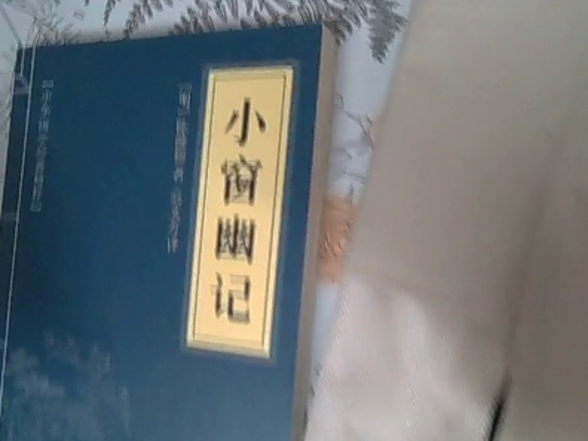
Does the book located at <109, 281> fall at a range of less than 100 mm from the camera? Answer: No.
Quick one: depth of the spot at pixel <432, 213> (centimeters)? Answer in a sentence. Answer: The estimated depth of the spot at pixel <432, 213> from the camera is 16.4 cm.
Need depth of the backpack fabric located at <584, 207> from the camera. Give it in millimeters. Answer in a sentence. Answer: From the lens, the backpack fabric located at <584, 207> is about 145 mm away.
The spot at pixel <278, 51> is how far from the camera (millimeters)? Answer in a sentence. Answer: From the viewpoint of this photo, the spot at pixel <278, 51> is 191 mm away.
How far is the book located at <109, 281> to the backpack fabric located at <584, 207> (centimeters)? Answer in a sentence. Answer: Between the book located at <109, 281> and the backpack fabric located at <584, 207>, the distance is 15.2 cm.
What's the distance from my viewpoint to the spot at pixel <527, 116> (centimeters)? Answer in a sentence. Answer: The spot at pixel <527, 116> sits 15.3 cm from the camera.
